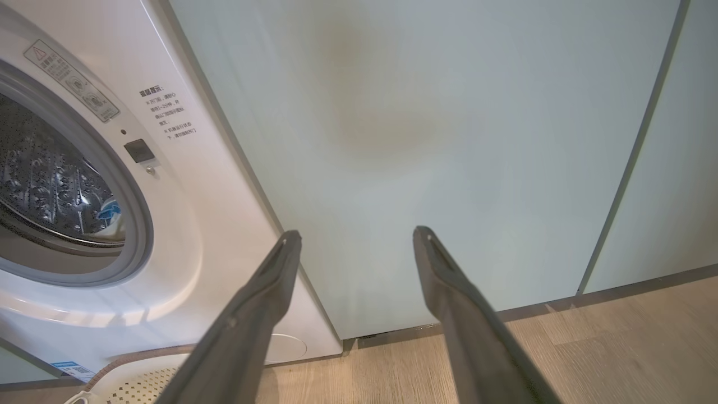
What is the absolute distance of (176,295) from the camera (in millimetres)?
398

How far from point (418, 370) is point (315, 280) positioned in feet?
0.90

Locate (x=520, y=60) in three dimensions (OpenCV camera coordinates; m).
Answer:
(0.139, -0.120, 0.227)

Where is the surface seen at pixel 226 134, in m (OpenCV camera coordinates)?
(-0.120, -0.061, 0.251)

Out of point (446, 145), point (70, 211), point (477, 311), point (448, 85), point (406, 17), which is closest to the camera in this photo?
point (477, 311)

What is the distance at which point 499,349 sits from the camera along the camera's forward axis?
62mm

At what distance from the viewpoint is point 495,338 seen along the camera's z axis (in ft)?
0.21

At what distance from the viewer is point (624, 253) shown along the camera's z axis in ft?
1.27

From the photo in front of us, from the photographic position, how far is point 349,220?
1.040 ft

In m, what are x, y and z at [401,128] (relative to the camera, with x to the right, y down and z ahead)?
(0.042, -0.068, 0.256)

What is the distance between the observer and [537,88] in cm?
24.1

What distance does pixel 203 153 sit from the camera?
25.8 cm

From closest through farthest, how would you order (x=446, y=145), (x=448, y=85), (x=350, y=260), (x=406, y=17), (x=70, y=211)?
(x=406, y=17), (x=448, y=85), (x=446, y=145), (x=350, y=260), (x=70, y=211)

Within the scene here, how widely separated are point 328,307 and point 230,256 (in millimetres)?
164

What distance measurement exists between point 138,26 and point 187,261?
27.4 centimetres

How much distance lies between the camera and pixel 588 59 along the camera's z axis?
22.8 centimetres

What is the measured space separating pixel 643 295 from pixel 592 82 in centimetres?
49.8

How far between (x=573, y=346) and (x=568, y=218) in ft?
0.91

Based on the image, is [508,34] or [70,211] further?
[70,211]

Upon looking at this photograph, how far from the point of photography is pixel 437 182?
0.964 ft

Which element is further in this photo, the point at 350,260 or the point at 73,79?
the point at 350,260

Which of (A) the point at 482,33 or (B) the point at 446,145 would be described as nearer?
(A) the point at 482,33

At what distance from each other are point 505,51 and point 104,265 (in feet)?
1.82
